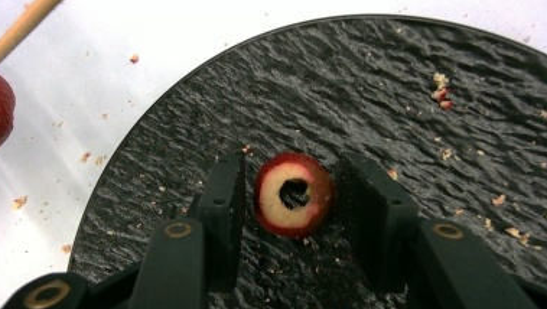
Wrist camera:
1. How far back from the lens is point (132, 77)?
Looks like 0.154m.
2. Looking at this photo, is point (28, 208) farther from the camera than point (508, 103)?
yep
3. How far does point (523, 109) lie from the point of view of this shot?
0.105m from the camera.
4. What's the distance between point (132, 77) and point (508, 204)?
Close to 0.166m.
